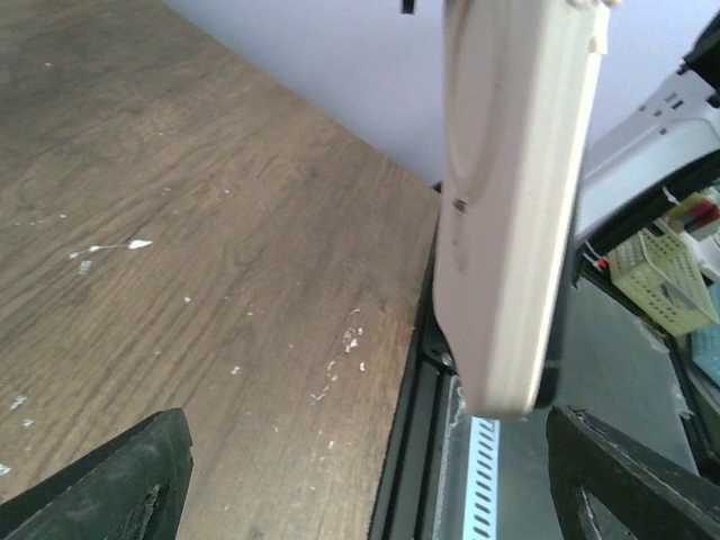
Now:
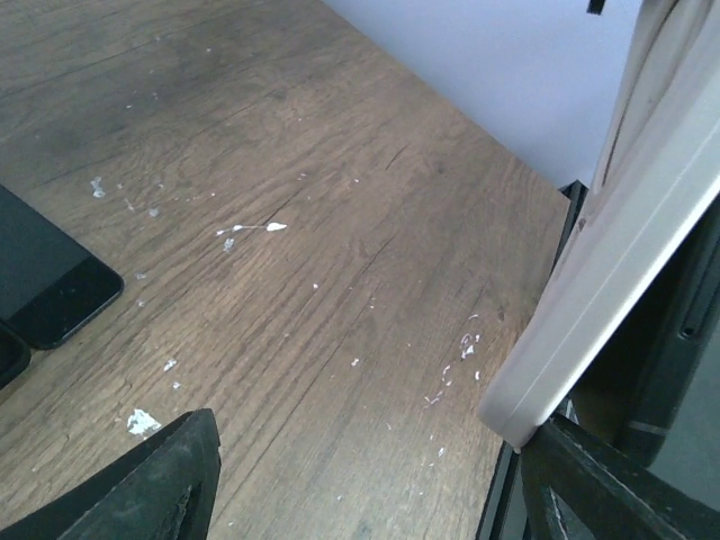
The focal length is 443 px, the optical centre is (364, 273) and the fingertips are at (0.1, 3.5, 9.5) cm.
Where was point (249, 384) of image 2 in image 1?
[117, 408]
